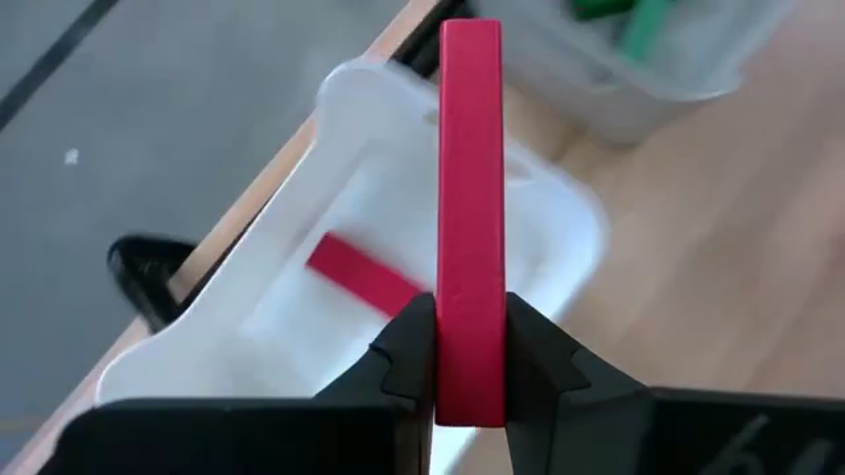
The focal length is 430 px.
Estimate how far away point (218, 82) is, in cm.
125.6
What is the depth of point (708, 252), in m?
0.23
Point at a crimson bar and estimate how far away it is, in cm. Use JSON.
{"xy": [470, 198], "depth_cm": 9.7}
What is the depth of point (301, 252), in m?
0.26
